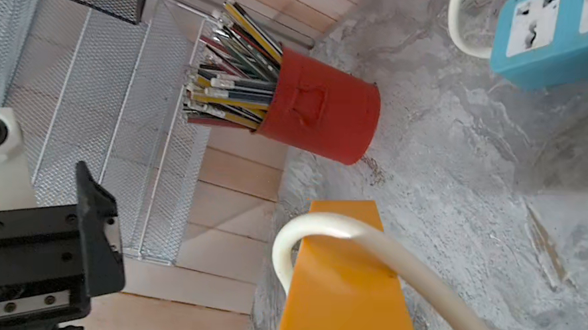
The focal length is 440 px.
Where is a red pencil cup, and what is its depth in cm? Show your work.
Location: (326, 108)
Endpoints: (275, 92), (376, 127)
Size in pixels = √((376 - 275)² + (127 - 92)²) = 107 px
Physical size ≈ 11.2 cm
Distance from the camera = focal length · physical size / size in pixels = 440 · 11.2 / 107 = 46.1 cm
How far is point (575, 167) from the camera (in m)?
0.25
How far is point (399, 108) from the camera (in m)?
0.44
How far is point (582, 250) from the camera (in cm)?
23.3
